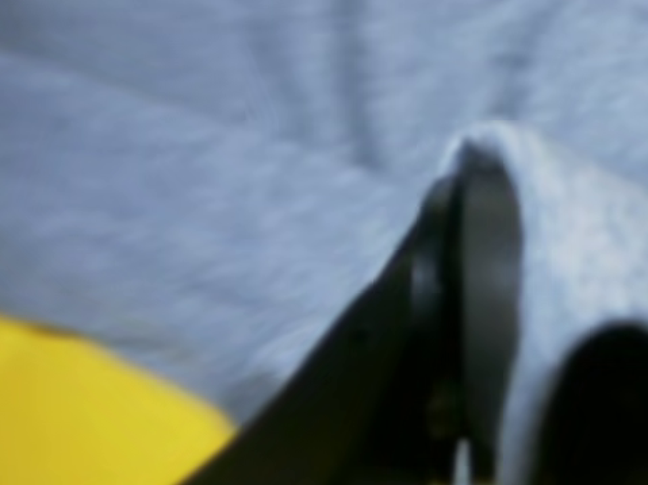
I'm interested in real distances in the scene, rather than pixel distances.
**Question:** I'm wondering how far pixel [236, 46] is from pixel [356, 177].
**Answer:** approx. 82 millimeters

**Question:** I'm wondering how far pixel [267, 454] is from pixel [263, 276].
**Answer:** approx. 187 millimeters

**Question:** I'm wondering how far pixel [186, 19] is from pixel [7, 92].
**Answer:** approx. 73 millimeters

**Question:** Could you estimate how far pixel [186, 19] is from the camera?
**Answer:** approx. 314 millimeters

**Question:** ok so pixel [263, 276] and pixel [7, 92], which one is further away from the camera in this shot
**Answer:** pixel [7, 92]

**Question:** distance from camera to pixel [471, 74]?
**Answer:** approx. 243 millimeters

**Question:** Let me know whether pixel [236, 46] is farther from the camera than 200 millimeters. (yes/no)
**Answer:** yes

